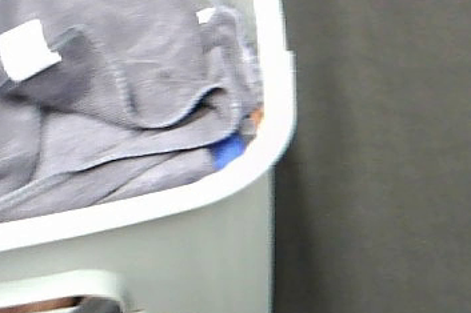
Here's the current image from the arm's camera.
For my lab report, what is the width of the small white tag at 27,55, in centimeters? Looks like 2.8 centimetres.
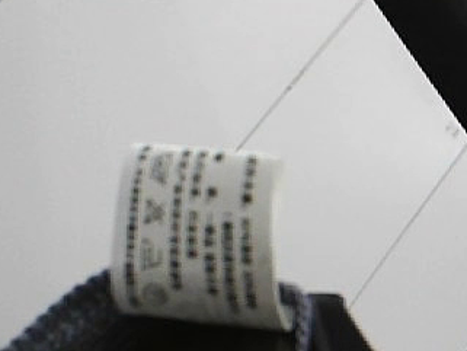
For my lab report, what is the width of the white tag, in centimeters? Looks like 2.2 centimetres.
